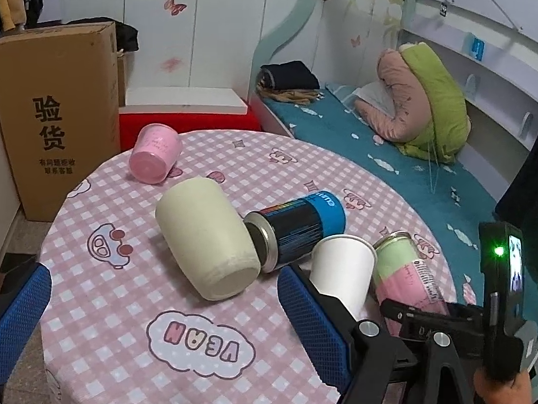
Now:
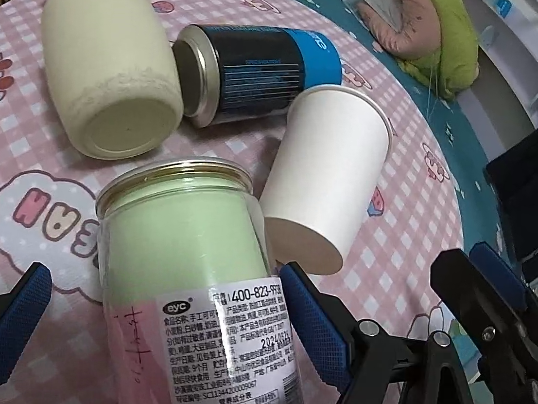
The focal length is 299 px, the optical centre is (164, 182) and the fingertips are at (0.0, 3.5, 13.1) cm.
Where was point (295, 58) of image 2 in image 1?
[316, 218]
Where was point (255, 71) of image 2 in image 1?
[295, 235]
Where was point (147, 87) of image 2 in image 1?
[246, 262]
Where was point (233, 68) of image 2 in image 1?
[283, 236]
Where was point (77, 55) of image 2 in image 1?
[200, 245]
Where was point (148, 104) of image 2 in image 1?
[246, 270]
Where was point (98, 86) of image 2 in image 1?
[222, 265]
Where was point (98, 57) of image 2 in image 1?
[215, 246]
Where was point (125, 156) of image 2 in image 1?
[226, 297]
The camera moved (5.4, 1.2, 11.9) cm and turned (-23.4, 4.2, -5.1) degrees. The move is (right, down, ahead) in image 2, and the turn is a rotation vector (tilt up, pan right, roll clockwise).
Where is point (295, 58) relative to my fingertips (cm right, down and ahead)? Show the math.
In image 1: (316, 218)
Lens distortion: too large to triangulate
Estimated depth ≈ 15.7 cm
Right of the camera ≈ 8.0 cm
Down from the camera ≈ -7.5 cm
Offset = (right, down, depth) - fingertips = (8.0, -7.5, 15.7) - (0.0, 3.5, 13.1) = (8.0, -11.0, 2.6) cm
Would the fingertips close on that exact spot? no
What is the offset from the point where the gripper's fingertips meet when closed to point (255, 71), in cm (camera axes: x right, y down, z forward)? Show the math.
In image 1: (295, 235)
Lens distortion: too large to triangulate
Estimated depth ≈ 14.9 cm
Right of the camera ≈ 4.9 cm
Down from the camera ≈ -6.0 cm
Offset = (right, down, depth) - fingertips = (4.9, -6.0, 14.9) - (0.0, 3.5, 13.1) = (4.9, -9.5, 1.8) cm
Would the fingertips close on that exact spot? no
